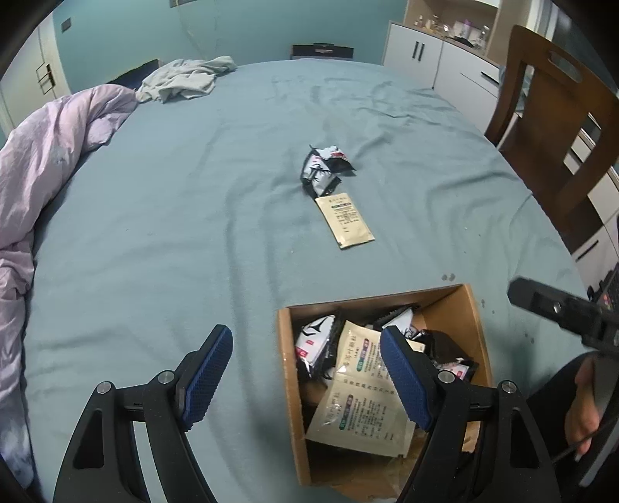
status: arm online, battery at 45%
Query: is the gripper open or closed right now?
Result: The gripper is open, with a wide gap between its two blue-padded fingers.
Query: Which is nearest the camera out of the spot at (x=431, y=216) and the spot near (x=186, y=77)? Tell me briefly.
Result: Going with the spot at (x=431, y=216).
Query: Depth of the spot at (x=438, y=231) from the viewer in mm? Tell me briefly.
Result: 297 mm from the camera.
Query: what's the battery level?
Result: The battery is at 45%.
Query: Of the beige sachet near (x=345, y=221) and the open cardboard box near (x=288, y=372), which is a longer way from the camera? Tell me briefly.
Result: The beige sachet is the farther one.
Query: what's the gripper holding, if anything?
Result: not holding anything
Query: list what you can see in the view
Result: I can see an open cardboard box with packets in it, more packets on a blue-green sheet, a crumpled cloth, a pale purple blanket, a wooden chair, white cabinets and part of a person's hand.
